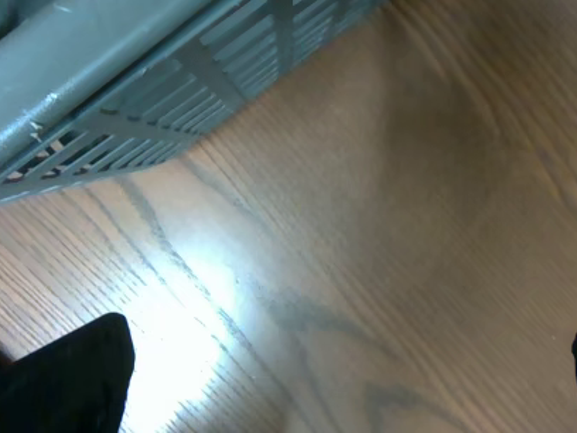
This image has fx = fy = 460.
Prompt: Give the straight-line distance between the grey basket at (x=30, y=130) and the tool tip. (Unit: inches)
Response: ~2.8 inches

